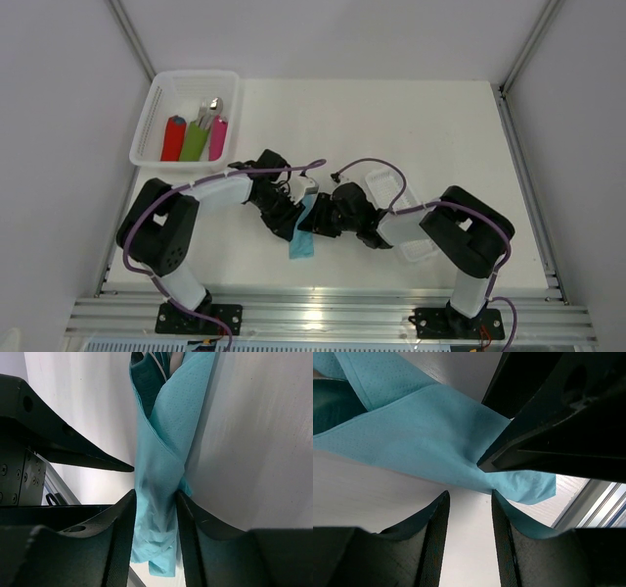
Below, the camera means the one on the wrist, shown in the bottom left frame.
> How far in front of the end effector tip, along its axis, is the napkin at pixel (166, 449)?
8 mm.
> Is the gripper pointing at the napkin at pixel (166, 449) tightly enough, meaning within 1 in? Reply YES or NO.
NO.
